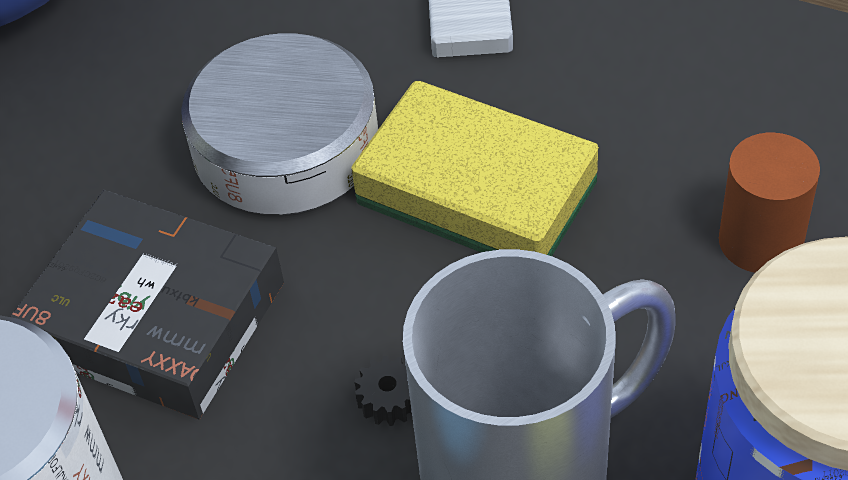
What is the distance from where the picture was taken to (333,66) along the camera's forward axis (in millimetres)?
681

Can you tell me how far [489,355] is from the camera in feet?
1.848

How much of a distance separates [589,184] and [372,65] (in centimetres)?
12.9

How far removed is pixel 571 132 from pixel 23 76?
0.265 m

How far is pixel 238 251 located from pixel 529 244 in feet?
0.393

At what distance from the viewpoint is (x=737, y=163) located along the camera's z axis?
61.5 centimetres

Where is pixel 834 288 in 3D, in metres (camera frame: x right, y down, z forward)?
(0.128, 0.015, 0.477)

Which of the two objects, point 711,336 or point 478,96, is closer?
point 711,336

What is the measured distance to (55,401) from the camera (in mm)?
492

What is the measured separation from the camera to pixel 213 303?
2.021 ft

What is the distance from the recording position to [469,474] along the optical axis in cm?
50.8

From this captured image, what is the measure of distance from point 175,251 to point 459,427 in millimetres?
194

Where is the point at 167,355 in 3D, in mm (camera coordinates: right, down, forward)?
(-101, 45, 602)

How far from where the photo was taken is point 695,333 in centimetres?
62.4

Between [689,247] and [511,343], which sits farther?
[689,247]

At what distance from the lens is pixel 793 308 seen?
0.474 m

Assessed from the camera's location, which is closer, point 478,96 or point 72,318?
point 72,318
